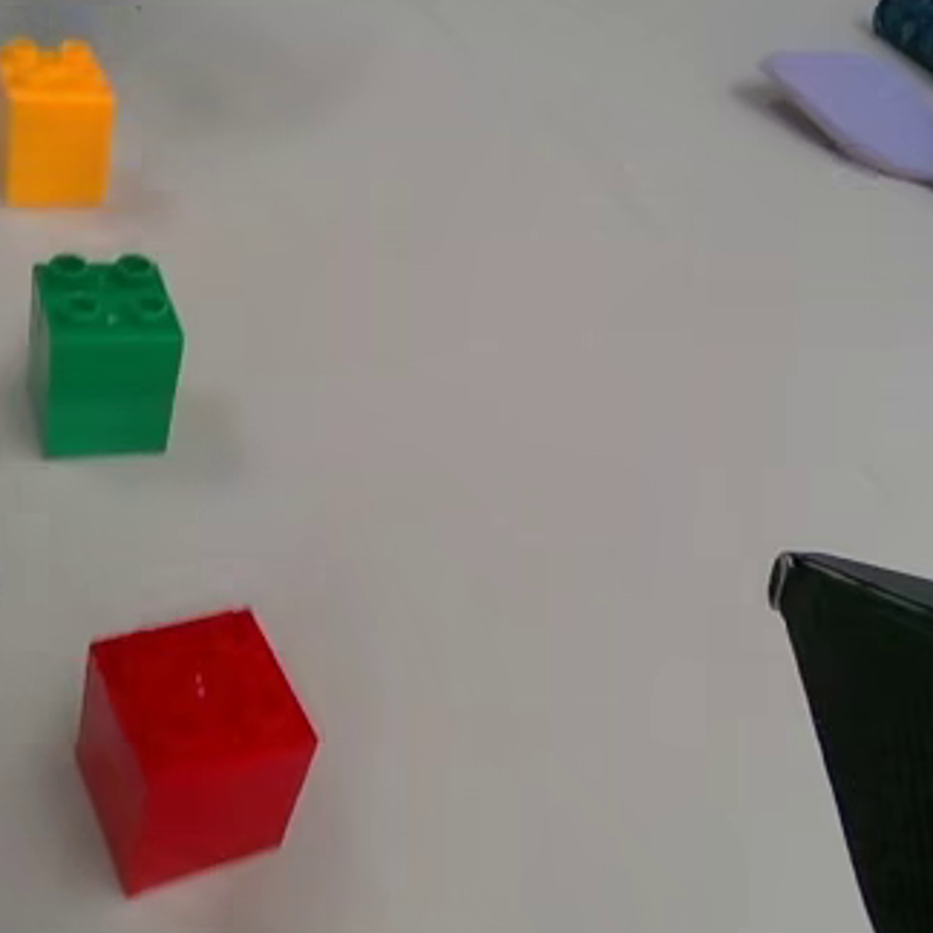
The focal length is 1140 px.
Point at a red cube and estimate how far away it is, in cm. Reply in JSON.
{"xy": [191, 744], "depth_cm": 17.7}
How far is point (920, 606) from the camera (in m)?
0.079
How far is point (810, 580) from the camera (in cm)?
9.6
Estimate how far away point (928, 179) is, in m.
0.530
